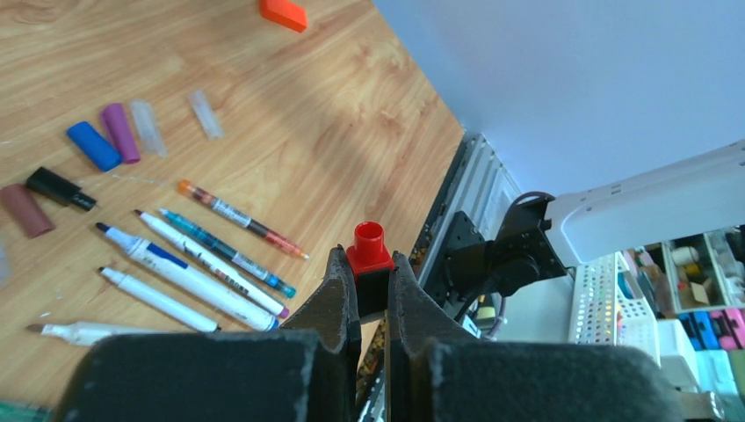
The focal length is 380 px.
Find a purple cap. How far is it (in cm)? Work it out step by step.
Pixel: (115, 122)
Edge pixels: (109, 105), (129, 162)
Size in the image = sqrt((129 - 109)**2 + (162 - 105)**2) = 60 px
Actual size ~ 4.2 cm
Depth = focal length * actual size / size in the image = 380 * 4.2 / 60 = 26.6 cm
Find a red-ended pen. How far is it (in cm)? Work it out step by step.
Pixel: (190, 189)
Edge pixels: (179, 184), (308, 257)
Size in the image = sqrt((308 - 179)**2 + (257 - 184)**2) = 148 px
Actual size ~ 12.0 cm
Depth = focal length * actual size / size in the image = 380 * 12.0 / 148 = 30.8 cm
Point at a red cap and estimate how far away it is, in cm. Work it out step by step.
Pixel: (368, 255)
Edge pixels: (347, 255), (384, 244)
Size in the image = sqrt((384 - 347)**2 + (255 - 244)**2) = 39 px
Actual size ~ 1.3 cm
Depth = focal length * actual size / size in the image = 380 * 1.3 / 39 = 12.7 cm
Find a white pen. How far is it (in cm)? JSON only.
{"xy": [125, 281], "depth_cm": 23.6}
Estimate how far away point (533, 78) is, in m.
0.603
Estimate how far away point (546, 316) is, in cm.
65.0
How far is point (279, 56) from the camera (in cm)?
39.8
